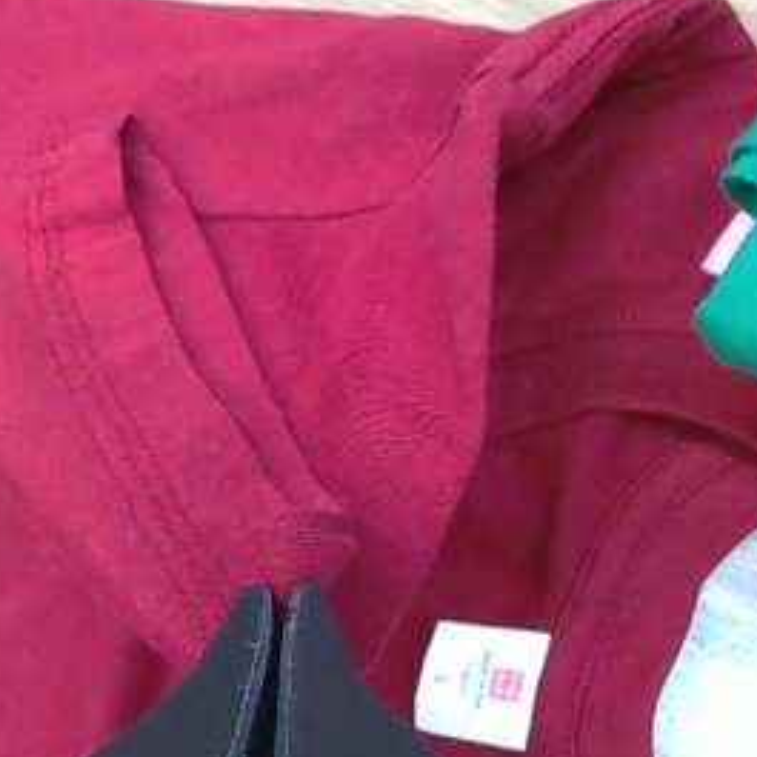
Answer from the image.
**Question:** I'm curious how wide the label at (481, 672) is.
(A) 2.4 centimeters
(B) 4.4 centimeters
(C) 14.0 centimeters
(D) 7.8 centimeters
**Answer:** A

